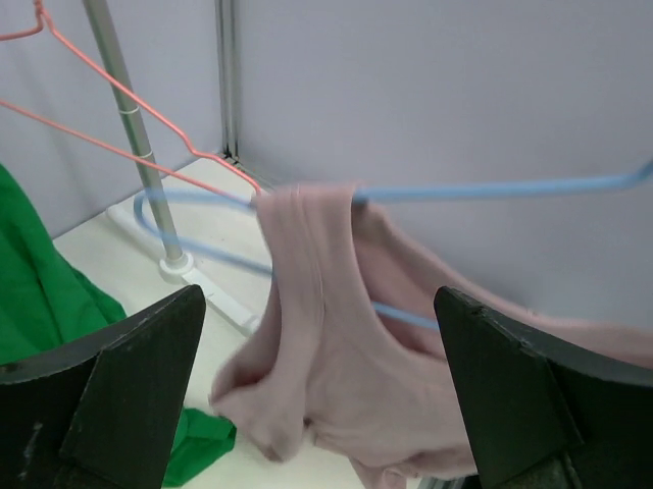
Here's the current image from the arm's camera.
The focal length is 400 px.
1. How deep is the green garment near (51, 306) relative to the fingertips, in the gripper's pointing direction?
5.9 in.
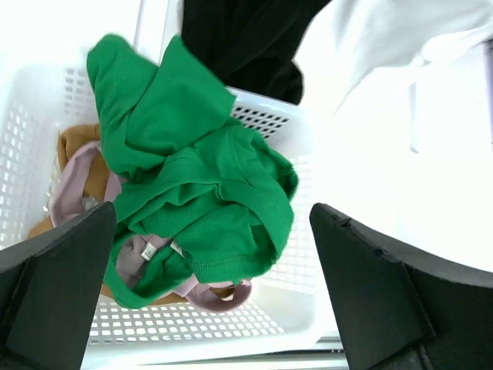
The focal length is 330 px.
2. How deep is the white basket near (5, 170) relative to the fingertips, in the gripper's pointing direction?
4.0 in.
